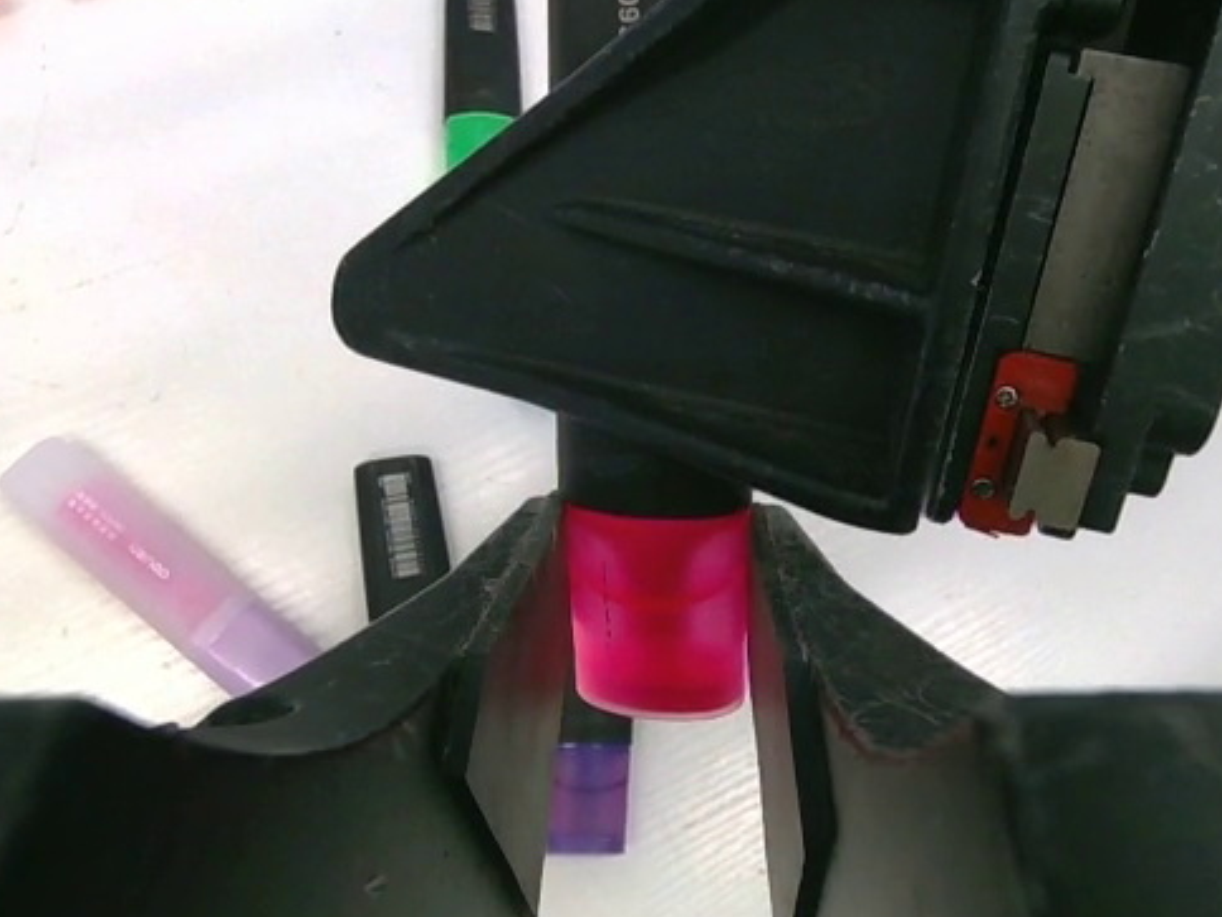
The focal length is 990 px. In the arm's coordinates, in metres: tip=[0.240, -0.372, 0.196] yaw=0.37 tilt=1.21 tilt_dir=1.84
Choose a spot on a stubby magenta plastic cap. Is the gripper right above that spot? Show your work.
Stubby magenta plastic cap: at (655, 582)
Going straight down, the gripper lands at: (660, 520)
Error right in the picture ≈ -0.003 m
Error up in the picture ≈ -0.011 m
Picture right, in the arm's axes = (cos(yaw), sin(yaw)) = (cos(0.37), sin(0.37)) = (0.932, 0.362)
Picture up, in the arm's axes = (-sin(yaw), cos(yaw)) = (-0.362, 0.932)
Move = error right × picture right + error up × picture up = -0.003 × (0.932, 0.362) + (-0.011) × (-0.362, 0.932) = (0.001, -0.011) m
New position = tip + move = (0.240, -0.372) + (0.001, -0.011) = (0.241, -0.383) m
Length of the move = √(0.001² + (-0.011)²) = 0.011 m
Lined up (within 0.02 m)? 0.011 < 0.02, so yes
